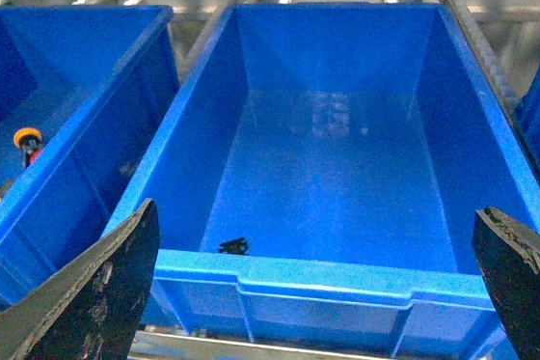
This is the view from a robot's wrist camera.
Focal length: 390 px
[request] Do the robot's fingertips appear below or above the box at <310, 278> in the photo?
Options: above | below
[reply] above
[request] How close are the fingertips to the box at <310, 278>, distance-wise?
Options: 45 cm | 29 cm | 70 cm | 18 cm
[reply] 18 cm
